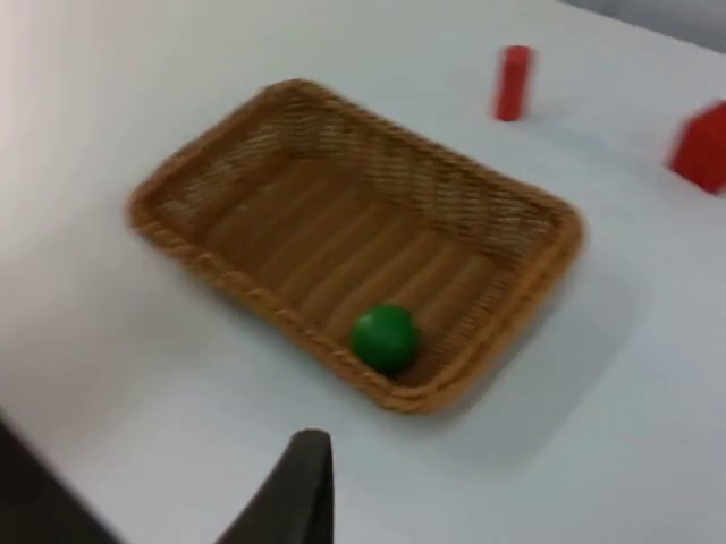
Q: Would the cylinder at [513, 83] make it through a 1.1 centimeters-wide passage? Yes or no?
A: no
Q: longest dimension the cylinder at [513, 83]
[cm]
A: 7 centimeters
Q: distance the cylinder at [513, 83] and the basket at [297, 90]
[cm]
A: 19 centimeters
